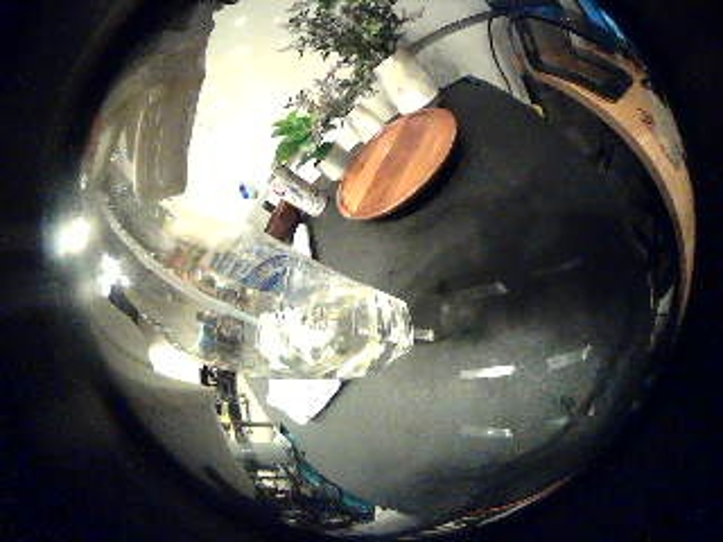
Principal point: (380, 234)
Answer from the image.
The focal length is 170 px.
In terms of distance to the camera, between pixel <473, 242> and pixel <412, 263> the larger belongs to pixel <412, 263>.
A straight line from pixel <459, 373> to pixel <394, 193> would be 0.222 m long.
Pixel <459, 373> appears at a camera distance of 0.115 m.
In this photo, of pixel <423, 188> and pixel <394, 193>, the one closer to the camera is pixel <423, 188>.
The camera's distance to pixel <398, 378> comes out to 0.145 m.
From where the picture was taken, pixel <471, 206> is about 0.187 m away.
